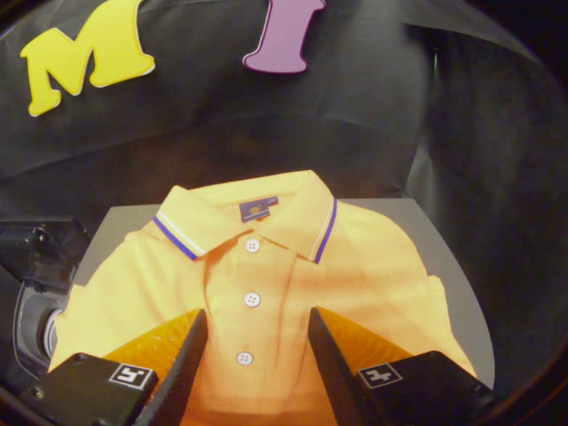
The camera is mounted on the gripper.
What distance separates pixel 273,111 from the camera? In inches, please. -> 19 inches
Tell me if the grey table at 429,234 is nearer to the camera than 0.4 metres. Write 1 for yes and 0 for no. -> 1
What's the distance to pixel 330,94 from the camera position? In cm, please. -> 46 centimetres
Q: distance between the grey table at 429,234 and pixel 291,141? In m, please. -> 0.45 metres
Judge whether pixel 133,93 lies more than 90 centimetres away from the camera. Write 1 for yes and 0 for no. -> 0
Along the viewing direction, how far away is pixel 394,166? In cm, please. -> 54 centimetres
